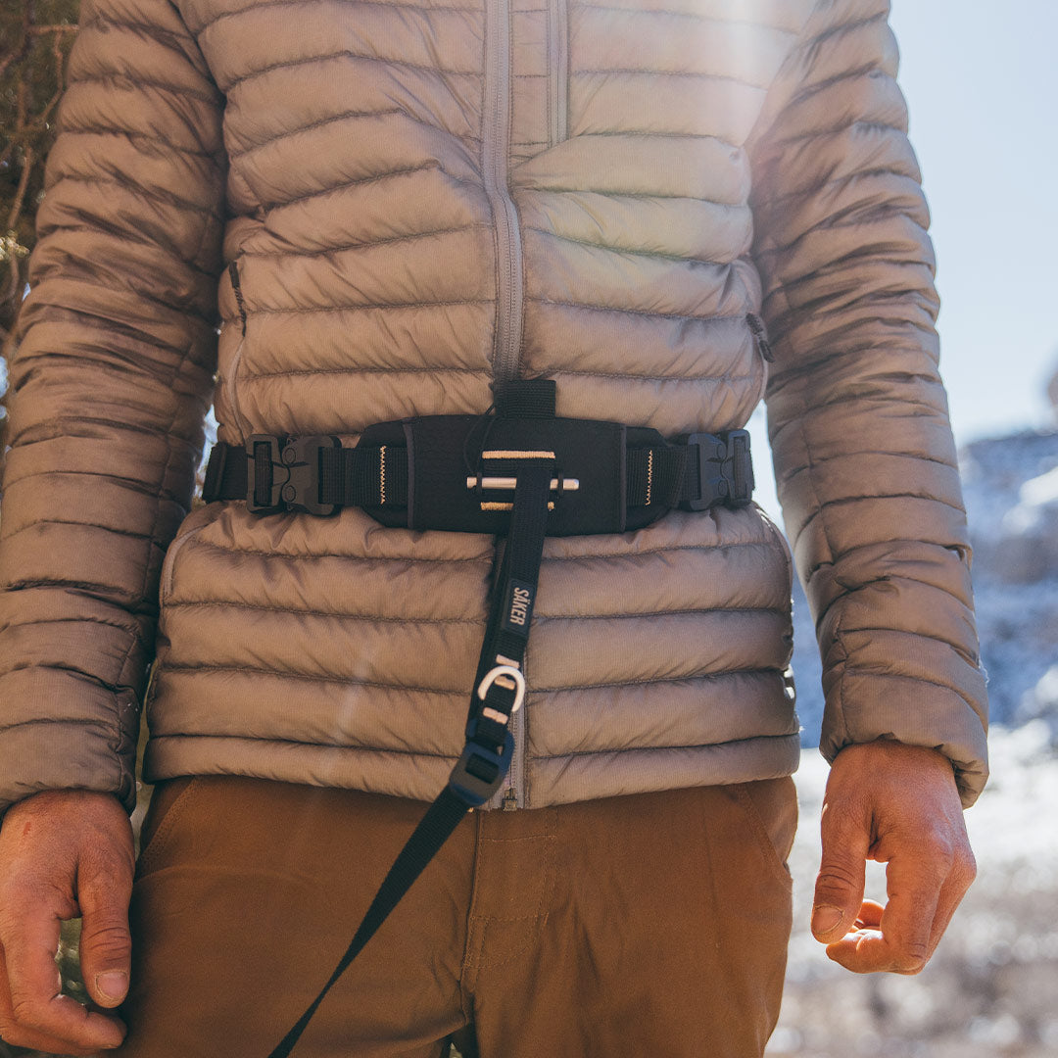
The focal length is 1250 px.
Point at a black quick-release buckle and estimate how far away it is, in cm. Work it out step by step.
Location: (286, 474)
Endpoints: (247, 484), (339, 446)
Size in the image = √((339 - 247)² + (484 - 446)²) = 100 px
Real size ≈ 6.6 cm
Depth = focal length · real size / size in the image = 1250 · 6.6 / 100 = 82.5 cm
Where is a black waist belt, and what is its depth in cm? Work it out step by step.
Location: (487, 472)
Endpoints: (208, 472), (749, 472)
Size in the image = 749 - 208 = 541 px
Real size ≈ 35.0 cm
Depth = focal length · real size / size in the image = 1250 · 35.0 / 541 = 80.9 cm
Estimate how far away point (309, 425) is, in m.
0.845
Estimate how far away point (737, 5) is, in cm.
87.7
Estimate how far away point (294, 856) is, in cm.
79.8
